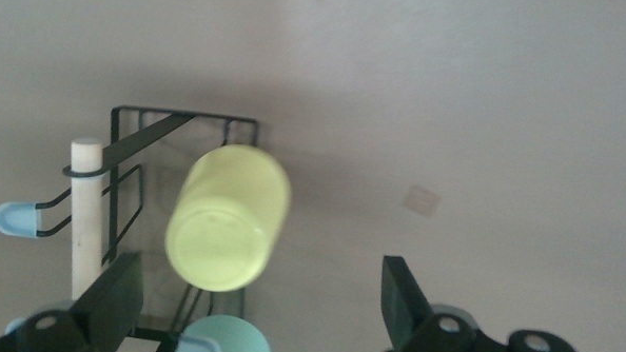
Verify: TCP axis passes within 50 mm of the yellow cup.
Yes
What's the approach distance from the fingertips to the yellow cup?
44 mm
